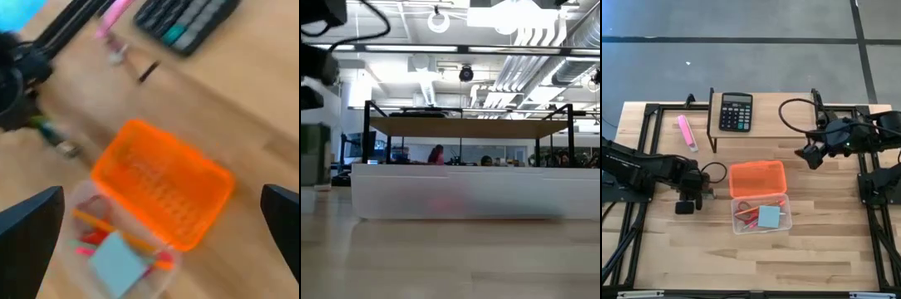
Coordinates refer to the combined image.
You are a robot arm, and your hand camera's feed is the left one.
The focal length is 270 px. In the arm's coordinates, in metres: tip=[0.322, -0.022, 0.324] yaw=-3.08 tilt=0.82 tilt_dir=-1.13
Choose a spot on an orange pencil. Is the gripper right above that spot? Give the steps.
Orange pencil: pixel (111, 233)
Spot straight below the gripper: (232, 243)
Offset right in the image: about -0.183 m
Offset up in the image: about 0.017 m
Image right, in the arm's axes = (cos(yaw), sin(yaw)) = (cos(-3.08), sin(-3.08)) = (-0.998, -0.062)
Image up, in the arm's axes = (-sin(yaw), cos(yaw)) = (0.062, -0.998)
Move = offset right * image right + offset up * image up = -0.183 * (-0.998, -0.062) + 0.017 * (0.062, -0.998) = (0.184, -0.006) m
Goal = tip + move = (0.322, -0.022) + (0.184, -0.006) = (0.506, -0.028) m
Distance to move = sqrt(0.184^2 + (-0.006)^2) = 0.184 m
Lined up (within 0.02 m)? 0.184 >= 0.02, so no
